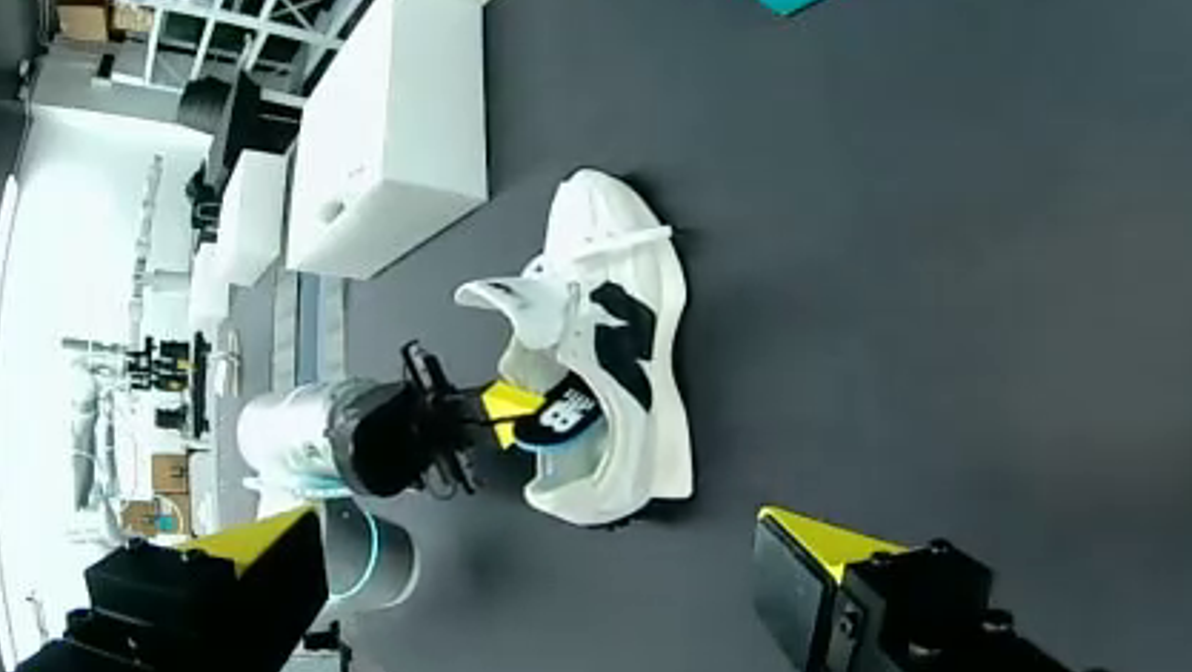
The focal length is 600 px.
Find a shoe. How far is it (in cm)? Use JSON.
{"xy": [596, 304], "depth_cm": 43.1}
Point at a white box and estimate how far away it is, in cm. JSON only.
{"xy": [393, 124], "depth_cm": 63.3}
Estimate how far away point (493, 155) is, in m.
0.71
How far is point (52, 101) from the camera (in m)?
3.60
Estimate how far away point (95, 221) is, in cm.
377.4
